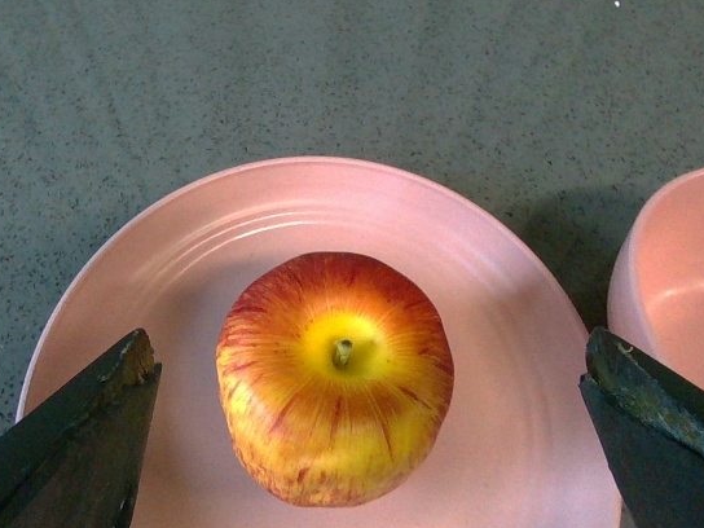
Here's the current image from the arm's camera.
### Sliding the pink bowl near (669, 281) straight sideways out of the frame, which way is the longer trip, left or right?
left

### If air were blown at the plate near (514, 462) from the photo's middle outward, which way would the plate near (514, 462) be pushed, right or left?
right

